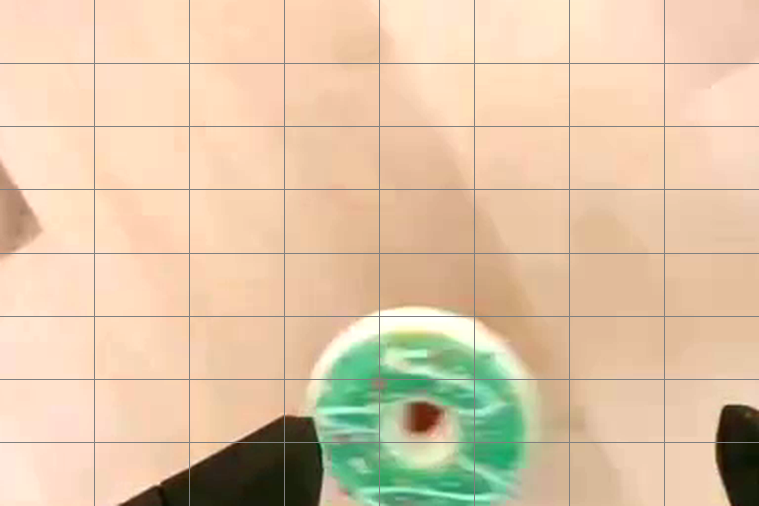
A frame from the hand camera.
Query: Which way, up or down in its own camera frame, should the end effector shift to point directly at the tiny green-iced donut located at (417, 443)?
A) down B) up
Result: A
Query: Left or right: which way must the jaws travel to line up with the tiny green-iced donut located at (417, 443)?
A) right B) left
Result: B
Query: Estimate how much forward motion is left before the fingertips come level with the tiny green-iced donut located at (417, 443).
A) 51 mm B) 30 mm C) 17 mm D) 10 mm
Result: B
